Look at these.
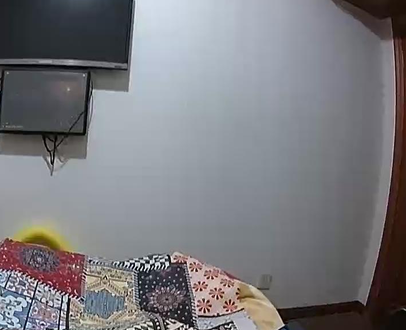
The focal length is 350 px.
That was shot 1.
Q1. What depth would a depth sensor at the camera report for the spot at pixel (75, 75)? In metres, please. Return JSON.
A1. {"result_m": 1.43}

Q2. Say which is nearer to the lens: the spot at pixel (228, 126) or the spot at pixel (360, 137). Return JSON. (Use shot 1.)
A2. {"result": "spot at pixel (228, 126)"}

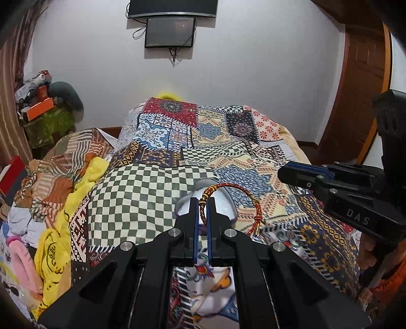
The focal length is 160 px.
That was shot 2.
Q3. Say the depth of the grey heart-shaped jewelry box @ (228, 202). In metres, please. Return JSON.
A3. {"result_m": 0.25}

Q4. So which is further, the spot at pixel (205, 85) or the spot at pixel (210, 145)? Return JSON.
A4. {"result": "spot at pixel (205, 85)"}

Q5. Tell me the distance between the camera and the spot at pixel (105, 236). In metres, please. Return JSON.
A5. {"result_m": 0.20}

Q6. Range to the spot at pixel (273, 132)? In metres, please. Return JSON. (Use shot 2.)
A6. {"result_m": 0.69}

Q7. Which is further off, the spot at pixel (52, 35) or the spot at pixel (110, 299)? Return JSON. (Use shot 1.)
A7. {"result": "spot at pixel (52, 35)"}

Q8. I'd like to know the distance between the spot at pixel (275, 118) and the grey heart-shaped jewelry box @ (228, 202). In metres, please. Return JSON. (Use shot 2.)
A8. {"result_m": 1.67}

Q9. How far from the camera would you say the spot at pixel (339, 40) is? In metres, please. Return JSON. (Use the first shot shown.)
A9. {"result_m": 2.02}

